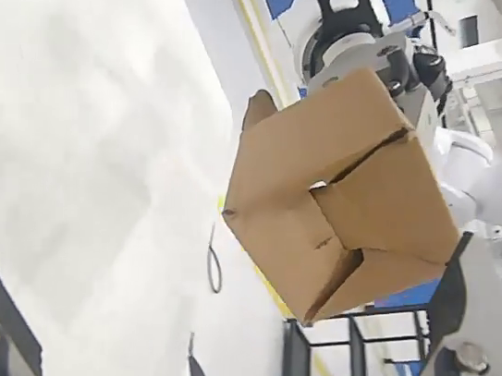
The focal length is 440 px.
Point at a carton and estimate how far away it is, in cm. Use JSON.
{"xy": [336, 205], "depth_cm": 19.9}
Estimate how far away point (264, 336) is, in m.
2.341
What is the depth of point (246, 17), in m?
3.060
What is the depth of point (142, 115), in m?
0.452
